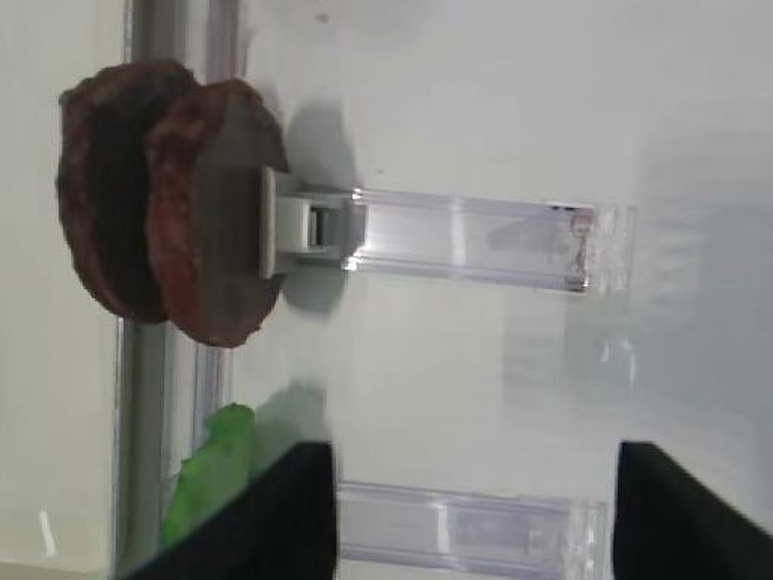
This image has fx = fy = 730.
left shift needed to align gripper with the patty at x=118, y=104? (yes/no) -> Yes
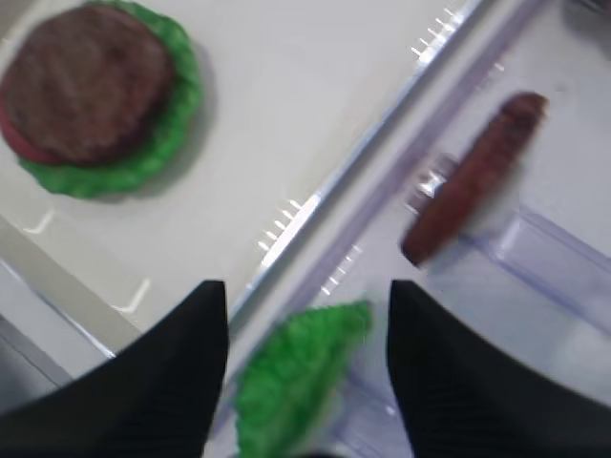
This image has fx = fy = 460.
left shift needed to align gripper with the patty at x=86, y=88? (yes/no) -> Yes
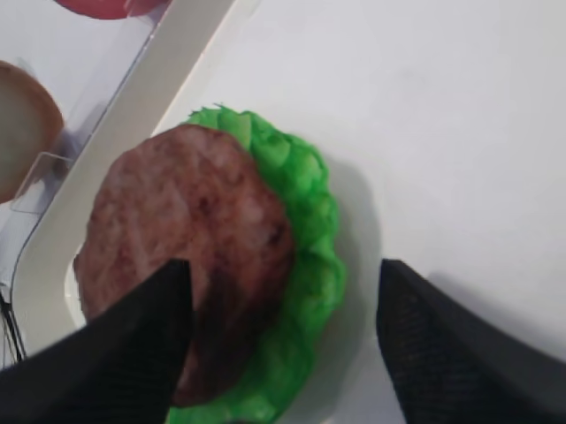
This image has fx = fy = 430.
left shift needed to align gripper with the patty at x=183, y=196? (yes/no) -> Yes
